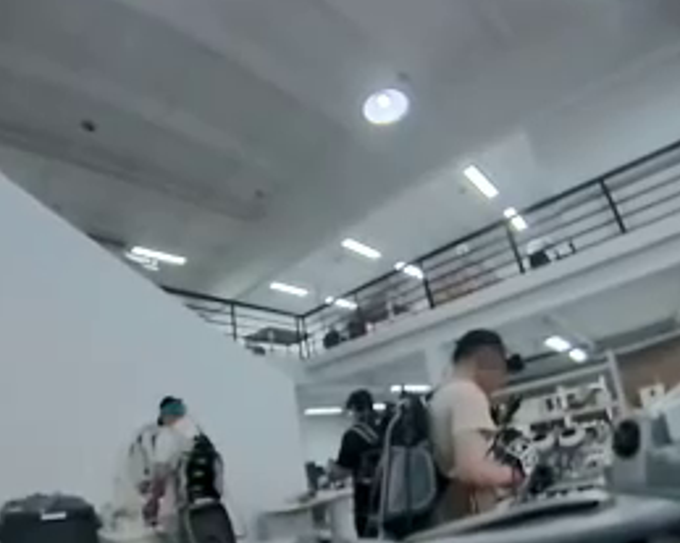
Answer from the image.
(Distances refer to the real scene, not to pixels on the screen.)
Operator: Calculate the distance from the spot at <51, 268> to the spot at <458, 205>. A rough figure will do. Reply in plain English.
Robot: Approximately 7.6 metres.
Operator: Judging from the image, how far is the spot at <300, 213> from the spot at <476, 98>? A rough figure will do. Reply in plain English.
Robot: Looks like 3.9 metres.
Operator: From the camera, how far is the spot at <56, 531>? A rough figure will do. Reply in plain English.
Robot: Estimated at 1.5 metres.
Operator: what is distance of the spot at <300, 213> to the camera
A rough figure will do. Reply in plain English.
Robot: The camera is 8.1 metres from the spot at <300, 213>.
Operator: does the spot at <148, 48> exceed 3.5 metres in distance from the camera
True or false?
Robot: true
Operator: how far away is the spot at <476, 98> from the camera in this shot
A rough figure will do. Reply in plain English.
Robot: 6.2 metres.
Operator: camera to the spot at <431, 339> distance pls
A rough figure will do. Reply in plain English.
Robot: 5.5 metres, roughly.
